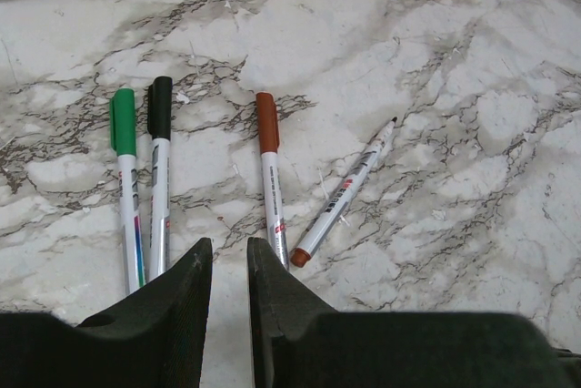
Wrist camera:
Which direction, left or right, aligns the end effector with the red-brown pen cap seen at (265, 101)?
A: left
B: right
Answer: B
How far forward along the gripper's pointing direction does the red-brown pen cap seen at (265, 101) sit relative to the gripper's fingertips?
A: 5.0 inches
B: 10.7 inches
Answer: A
